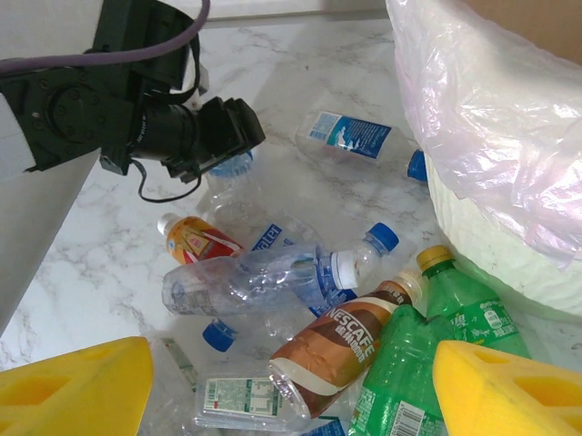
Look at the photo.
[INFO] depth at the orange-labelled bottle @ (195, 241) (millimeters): 404
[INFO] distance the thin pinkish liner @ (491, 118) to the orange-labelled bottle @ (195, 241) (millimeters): 347
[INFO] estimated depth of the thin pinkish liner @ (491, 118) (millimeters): 103
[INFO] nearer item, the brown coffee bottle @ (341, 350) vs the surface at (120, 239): brown coffee bottle @ (341, 350)
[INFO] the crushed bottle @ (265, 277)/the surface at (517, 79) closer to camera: surface at (517, 79)
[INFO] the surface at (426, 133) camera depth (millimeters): 124
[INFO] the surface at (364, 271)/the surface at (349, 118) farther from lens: surface at (349, 118)
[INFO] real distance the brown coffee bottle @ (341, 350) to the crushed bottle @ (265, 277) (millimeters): 86
